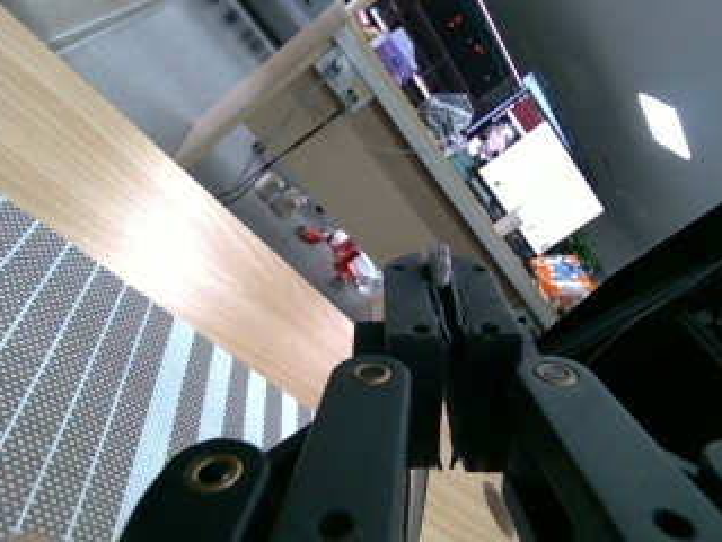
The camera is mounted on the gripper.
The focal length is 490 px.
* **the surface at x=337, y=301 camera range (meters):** 2.2
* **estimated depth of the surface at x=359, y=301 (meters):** 2.5
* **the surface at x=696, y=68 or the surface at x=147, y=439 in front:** surface at x=147, y=439
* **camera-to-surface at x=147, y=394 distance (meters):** 0.2
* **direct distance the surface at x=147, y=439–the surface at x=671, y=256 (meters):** 1.6
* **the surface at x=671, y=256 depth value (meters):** 1.4
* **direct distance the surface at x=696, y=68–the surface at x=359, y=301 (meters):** 2.7
